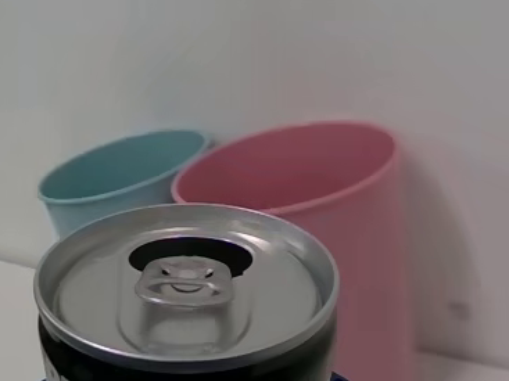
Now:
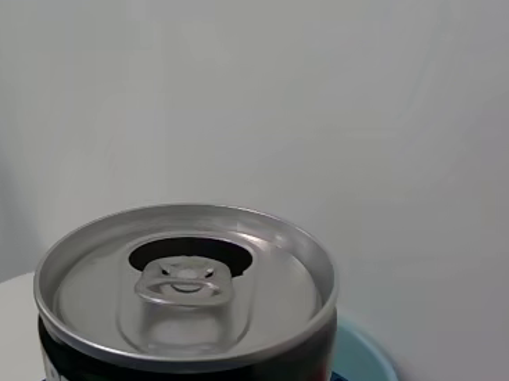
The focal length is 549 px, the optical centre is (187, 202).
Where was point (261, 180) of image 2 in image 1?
[88, 60]
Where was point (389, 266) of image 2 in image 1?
[169, 72]
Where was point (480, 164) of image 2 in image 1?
out of view
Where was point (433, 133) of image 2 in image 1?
out of view
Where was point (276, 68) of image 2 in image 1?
out of view
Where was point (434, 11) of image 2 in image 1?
out of view
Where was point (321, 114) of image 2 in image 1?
out of view
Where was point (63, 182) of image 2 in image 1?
out of view
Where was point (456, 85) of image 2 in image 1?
out of view
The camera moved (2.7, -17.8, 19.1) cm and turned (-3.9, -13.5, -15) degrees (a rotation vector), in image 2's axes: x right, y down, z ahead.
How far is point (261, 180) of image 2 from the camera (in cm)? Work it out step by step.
Match in image 1: (88, 60)
Lens distortion: small
With the camera's turn undone = (88, 60) rotated by (3.9, 13.5, 15) degrees = (262, 16)
Shift in y = 16 - 180 = -164 px
Pixels from centre = 16 - 202 = -186 px
Depth = (focal length · move down - pixels from centre · move ahead) / shift = (549 · (-17.8) - (-186) · 19.1) / (-164) = (-9772.2 - (-3552.6)) / (-164) = -6219.6 / (-164) = 37.9 cm
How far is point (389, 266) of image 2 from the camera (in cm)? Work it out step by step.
Match in image 1: (169, 72)
Lens distortion: small
With the camera's turn undone = (169, 72) rotated by (3.9, 13.5, 15) degrees = (341, 45)
Shift in y = 45 - 266 = -221 px
Pixels from centre = 45 - 202 = -157 px
Depth = (focal length · move down - pixels from centre · move ahead) / shift = (549 · (-17.8) - (-157) · 19.1) / (-221) = (-9772.2 - (-2998.7)) / (-221) = -6773.5 / (-221) = 30.6 cm
